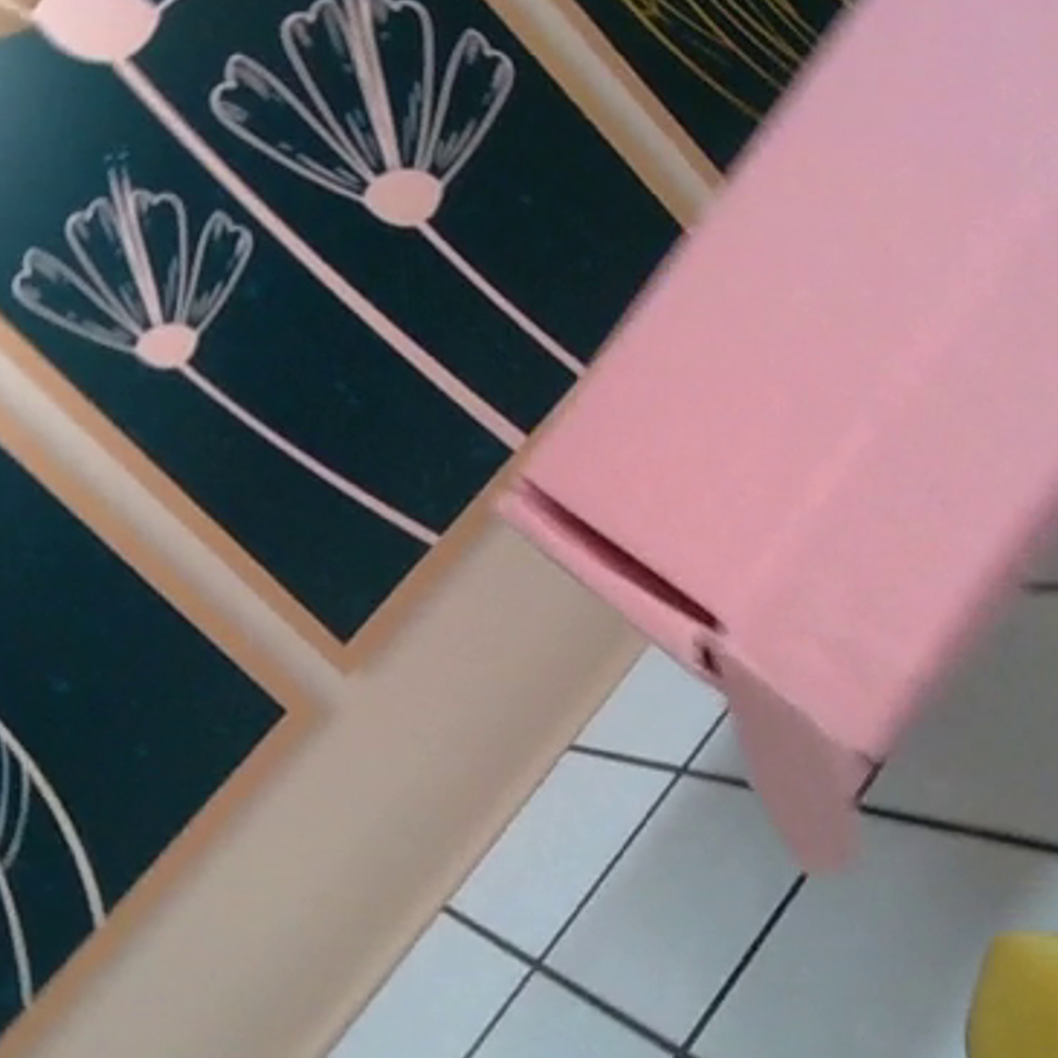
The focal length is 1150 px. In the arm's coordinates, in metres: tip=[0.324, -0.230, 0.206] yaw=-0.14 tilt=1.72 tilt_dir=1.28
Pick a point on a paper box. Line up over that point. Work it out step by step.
Paper box: pixel (972, 305)
Going straight down, the gripper lands: below the image
Error right in the image ≈ 0.096 m
Error up in the image ≈ 0.089 m
Image right, in the arm's axes = (cos(yaw), sin(yaw)) = (cos(-0.14), sin(-0.14)) = (0.990, -0.140)
Image up, in the arm's axes = (-sin(yaw), cos(yaw)) = (0.140, 0.990)
Move = error right × image right + error up × image up = 0.096 × (0.990, -0.140) + 0.089 × (0.140, 0.990) = (0.107, 0.075) m
New position = tip + move = (0.324, -0.230) + (0.107, 0.075) = (0.431, -0.155) m
Distance to move = √(0.107² + 0.075²) = 0.131 m
Lined up already (within 0.02 m)? 0.131 ≥ 0.02, so no
